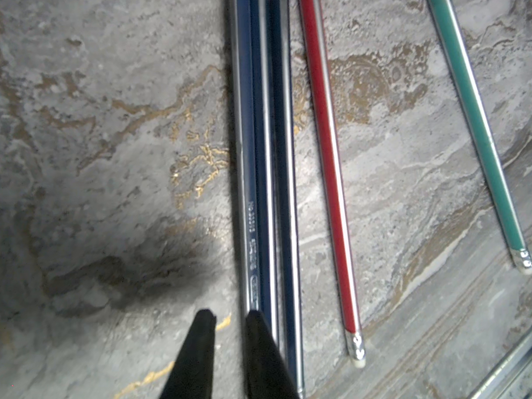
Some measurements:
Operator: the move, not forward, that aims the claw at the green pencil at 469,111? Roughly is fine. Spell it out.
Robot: eleven centimetres right; five centimetres up
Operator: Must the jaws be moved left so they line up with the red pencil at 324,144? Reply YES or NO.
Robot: NO
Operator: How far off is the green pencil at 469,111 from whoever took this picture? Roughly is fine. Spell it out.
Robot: fourteen centimetres
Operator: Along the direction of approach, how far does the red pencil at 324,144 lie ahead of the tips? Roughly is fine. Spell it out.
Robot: four centimetres
